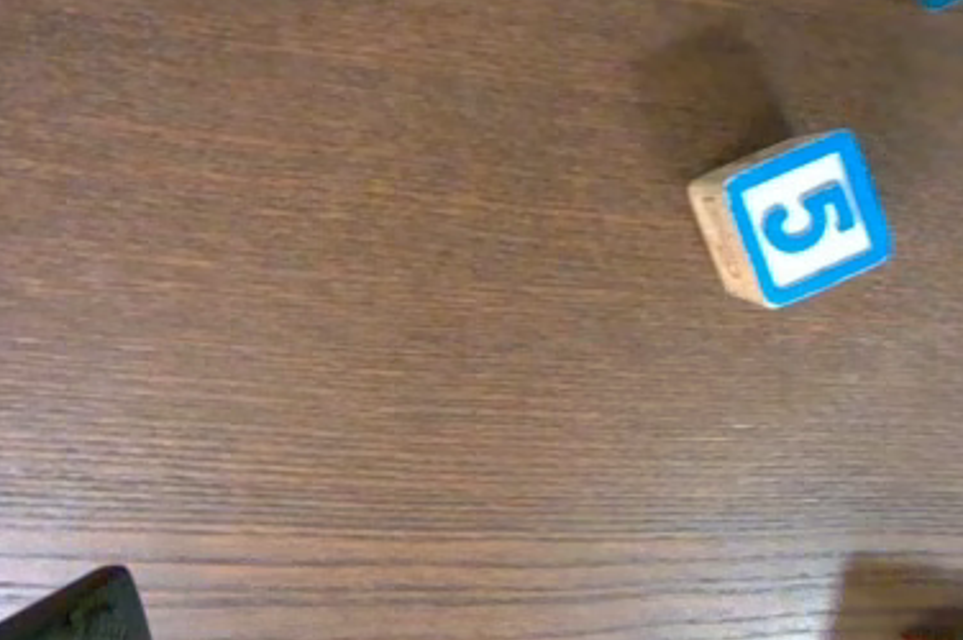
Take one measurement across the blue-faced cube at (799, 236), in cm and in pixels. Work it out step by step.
Real span ≈ 3.2 cm
Opposite edges: (766, 152), (821, 290)
Span in pixels = √((821 - 766)² + (290 - 152)²) = 149 px
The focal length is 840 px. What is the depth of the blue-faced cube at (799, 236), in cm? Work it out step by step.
Distance = focal length · real span / span in pixels = 840 · 3.2 / 149 = 18.0 cm
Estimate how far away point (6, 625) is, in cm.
7.5
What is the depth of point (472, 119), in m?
0.197
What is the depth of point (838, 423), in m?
0.215
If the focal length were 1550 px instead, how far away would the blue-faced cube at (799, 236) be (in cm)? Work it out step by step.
Distance = focal length · real span / span in pixels = 1550 · 3.2 / 149 = 33.3 cm
